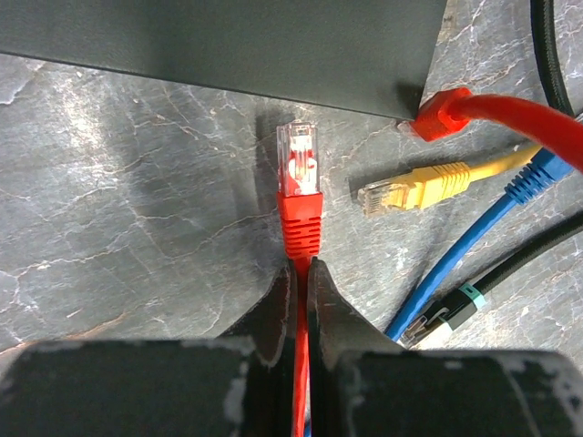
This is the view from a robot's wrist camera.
**Question:** Is the spot at pixel column 436, row 169 at less than 7 cm from the camera? (yes/no)
**Answer:** no

**Question:** Depth reading at the spot at pixel column 86, row 165? [cm]
**Answer:** Looks like 11.9 cm.

**Question:** Please identify which of the spot at pixel column 4, row 389 and the spot at pixel column 425, row 103 is nearest the camera.
**Answer:** Should be the spot at pixel column 4, row 389.

**Question:** Could you check which is nearer to the camera, the spot at pixel column 261, row 150 or the spot at pixel column 134, row 412?
**Answer:** It's the spot at pixel column 134, row 412.

**Question:** Where along the depth axis is the spot at pixel column 40, row 228, counting from the camera? [cm]
**Answer:** Its depth is about 12.2 cm.

**Question:** what is distance between the spot at pixel column 40, row 228 and the spot at pixel column 436, row 169
[cm]
**Answer:** That's roughly 13.4 cm.

**Question:** Now find how far the spot at pixel column 4, row 389 is from the spot at pixel column 261, row 150. [cm]
**Answer:** They're about 10.7 cm apart.

